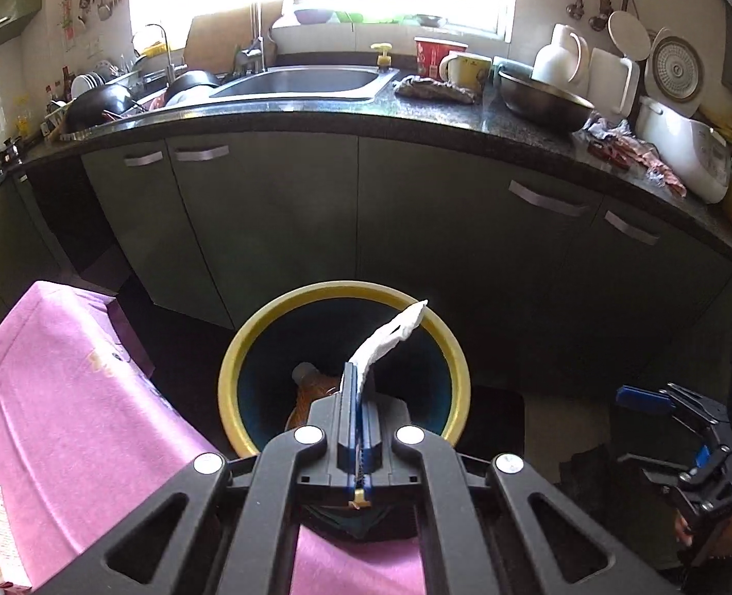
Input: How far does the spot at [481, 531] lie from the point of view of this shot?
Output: About 4.5 cm from the camera.
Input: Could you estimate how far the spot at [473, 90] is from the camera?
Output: It's about 53.4 cm away.
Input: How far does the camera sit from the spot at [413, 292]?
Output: It's roughly 64.8 cm from the lens.
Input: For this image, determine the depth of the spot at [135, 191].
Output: Roughly 60.3 cm from the viewpoint.
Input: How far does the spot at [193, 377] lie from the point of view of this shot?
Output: 87.9 cm, roughly.
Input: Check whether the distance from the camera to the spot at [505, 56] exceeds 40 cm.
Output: yes
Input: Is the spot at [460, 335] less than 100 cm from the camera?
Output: yes
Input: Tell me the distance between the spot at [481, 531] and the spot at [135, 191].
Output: Roughly 87.0 cm.
